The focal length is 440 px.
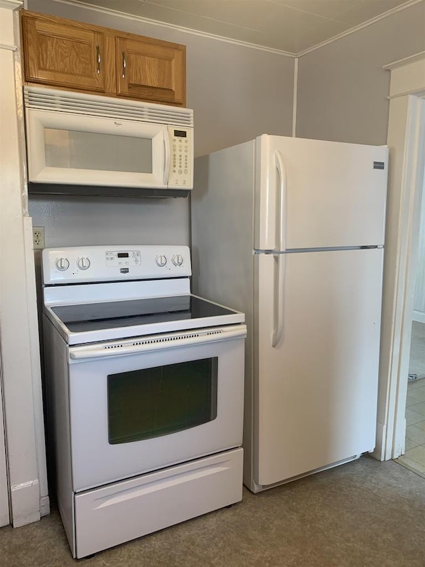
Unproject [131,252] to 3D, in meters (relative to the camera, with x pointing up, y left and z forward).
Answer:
(0.15, 0.39, 2.15)

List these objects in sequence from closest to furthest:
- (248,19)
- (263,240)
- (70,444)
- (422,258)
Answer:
(70,444) → (263,240) → (248,19) → (422,258)

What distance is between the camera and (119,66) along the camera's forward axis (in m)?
1.91

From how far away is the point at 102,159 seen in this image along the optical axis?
1929mm

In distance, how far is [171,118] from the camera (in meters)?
2.03

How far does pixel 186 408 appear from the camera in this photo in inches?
71.1

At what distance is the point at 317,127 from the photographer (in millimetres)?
2666

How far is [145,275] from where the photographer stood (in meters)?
2.17

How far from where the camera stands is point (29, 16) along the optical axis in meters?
1.71

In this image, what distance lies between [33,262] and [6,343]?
1.12 feet

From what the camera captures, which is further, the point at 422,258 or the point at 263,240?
the point at 422,258

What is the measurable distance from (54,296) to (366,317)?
4.88ft

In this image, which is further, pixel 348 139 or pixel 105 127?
pixel 348 139

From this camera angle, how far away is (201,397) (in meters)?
1.84

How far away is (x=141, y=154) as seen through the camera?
201 cm

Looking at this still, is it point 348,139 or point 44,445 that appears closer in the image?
point 44,445

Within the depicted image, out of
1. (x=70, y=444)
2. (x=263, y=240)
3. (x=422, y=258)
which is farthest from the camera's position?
(x=422, y=258)

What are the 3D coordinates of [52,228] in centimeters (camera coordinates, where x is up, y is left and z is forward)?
(27, 78, 216)

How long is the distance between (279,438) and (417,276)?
12.7 ft

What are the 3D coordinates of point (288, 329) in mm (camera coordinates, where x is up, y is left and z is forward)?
(-204, -339, 1974)

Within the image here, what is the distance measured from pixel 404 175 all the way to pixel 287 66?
1.11 meters

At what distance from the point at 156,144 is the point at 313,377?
1297mm

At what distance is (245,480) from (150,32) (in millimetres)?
2303
